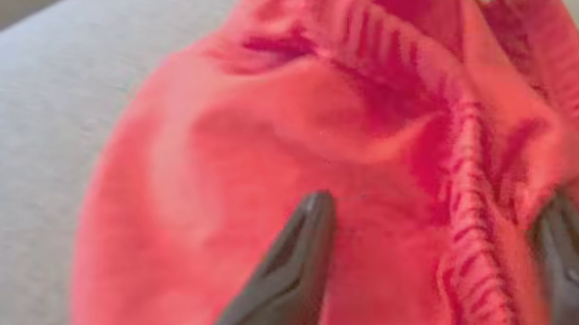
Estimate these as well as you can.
Is point [384, 59] farther from the camera than point [137, 1], or is it the other way around?
A) point [137, 1]
B) point [384, 59]
A
Is point [10, 251] farther from the camera than point [437, 148], or is it the other way around?
A) point [437, 148]
B) point [10, 251]
B
Range to point [201, 128]?
A) 12 centimetres
B) 6 centimetres
A
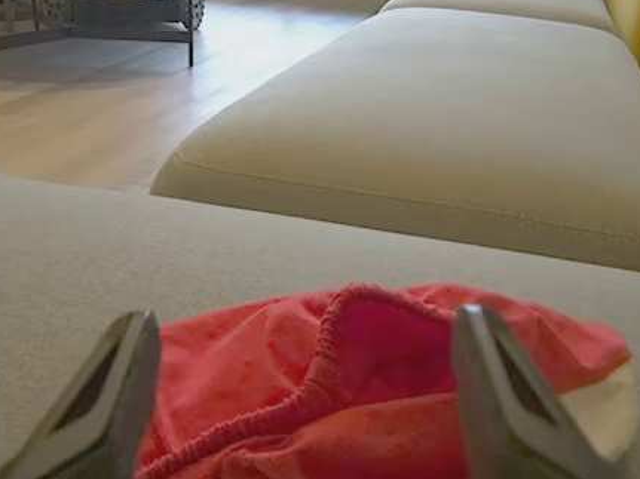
Is point [452, 24] farther from the camera than point [379, 413], or is it the other way around?
A) point [379, 413]
B) point [452, 24]
B
Is point [265, 463] farther from the camera than point [602, 309], or is it the other way around?
A) point [602, 309]
B) point [265, 463]
A
Range to point [533, 399]?
A) 13 centimetres
B) 9 centimetres
C) 6 centimetres
D) 20 centimetres
B
